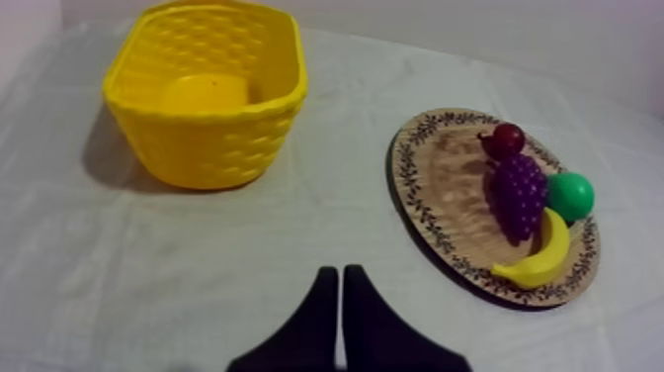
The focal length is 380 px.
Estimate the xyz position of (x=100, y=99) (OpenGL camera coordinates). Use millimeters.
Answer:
(-311, 121, -436)

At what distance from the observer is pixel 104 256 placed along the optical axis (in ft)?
1.00

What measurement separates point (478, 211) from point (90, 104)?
51.6 cm

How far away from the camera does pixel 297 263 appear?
0.35m

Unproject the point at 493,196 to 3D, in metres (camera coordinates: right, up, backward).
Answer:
(0.205, -0.009, -0.454)

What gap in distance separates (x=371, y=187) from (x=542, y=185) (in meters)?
0.22

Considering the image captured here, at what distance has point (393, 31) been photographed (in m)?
0.68

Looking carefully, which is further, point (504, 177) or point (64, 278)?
point (504, 177)

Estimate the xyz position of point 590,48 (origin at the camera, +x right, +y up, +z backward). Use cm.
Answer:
(63.3, 34.4, -73.1)

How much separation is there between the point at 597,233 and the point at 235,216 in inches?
18.66

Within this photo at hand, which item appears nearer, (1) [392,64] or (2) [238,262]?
(2) [238,262]

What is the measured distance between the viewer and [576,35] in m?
0.70

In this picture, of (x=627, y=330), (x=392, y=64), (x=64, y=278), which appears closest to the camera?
(x=64, y=278)

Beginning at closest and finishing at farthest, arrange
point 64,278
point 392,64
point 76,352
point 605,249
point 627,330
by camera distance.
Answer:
point 76,352, point 64,278, point 627,330, point 605,249, point 392,64

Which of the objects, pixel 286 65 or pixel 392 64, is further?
pixel 392 64

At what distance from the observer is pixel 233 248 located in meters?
0.34

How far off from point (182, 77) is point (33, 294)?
1.094 ft

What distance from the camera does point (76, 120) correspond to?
0.41m

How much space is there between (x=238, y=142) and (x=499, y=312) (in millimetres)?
298

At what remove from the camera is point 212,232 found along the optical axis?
350 mm

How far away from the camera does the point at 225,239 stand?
0.35 metres

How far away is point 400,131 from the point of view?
485 millimetres

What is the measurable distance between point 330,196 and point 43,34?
585 mm
